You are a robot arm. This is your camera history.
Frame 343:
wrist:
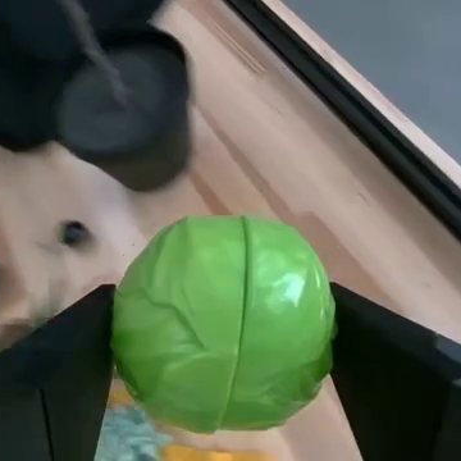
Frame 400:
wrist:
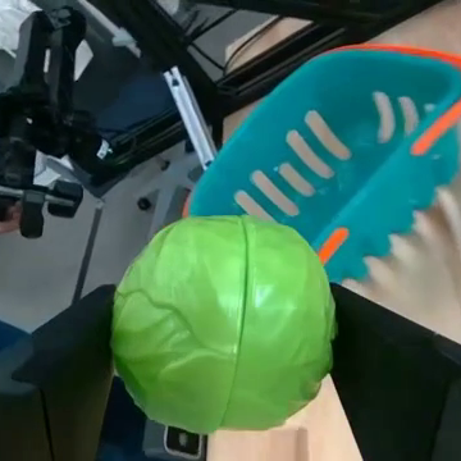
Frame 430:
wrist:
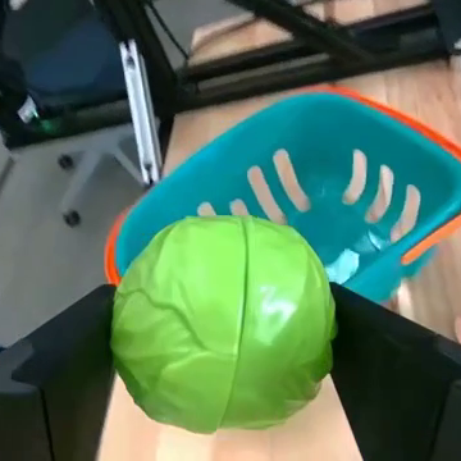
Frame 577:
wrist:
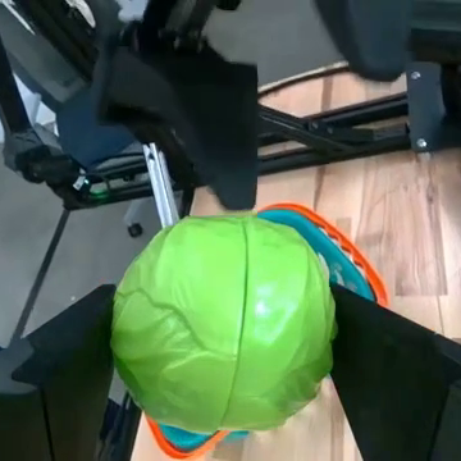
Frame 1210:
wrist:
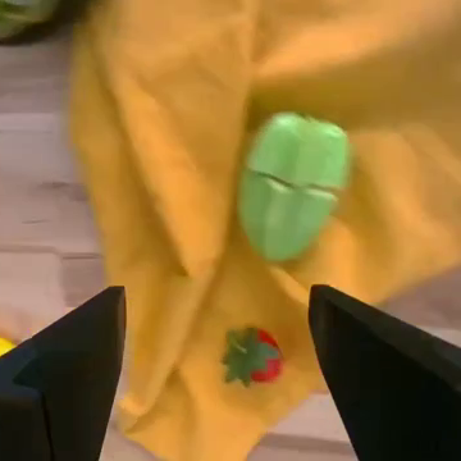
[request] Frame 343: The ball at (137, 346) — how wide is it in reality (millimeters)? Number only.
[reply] 50
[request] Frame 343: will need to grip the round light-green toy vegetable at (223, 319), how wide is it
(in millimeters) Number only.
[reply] 50
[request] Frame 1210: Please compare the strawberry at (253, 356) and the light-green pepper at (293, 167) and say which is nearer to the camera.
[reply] light-green pepper
